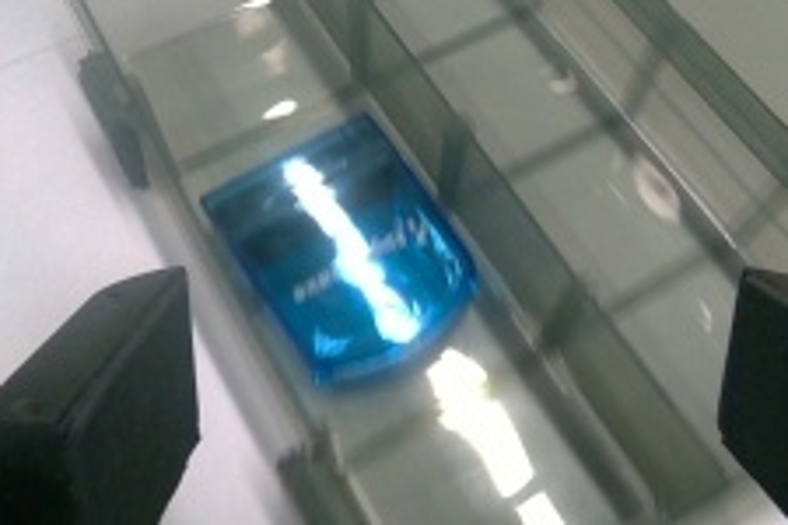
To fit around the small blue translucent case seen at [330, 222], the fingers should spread 5cm.
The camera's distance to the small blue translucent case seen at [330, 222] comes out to 20cm.
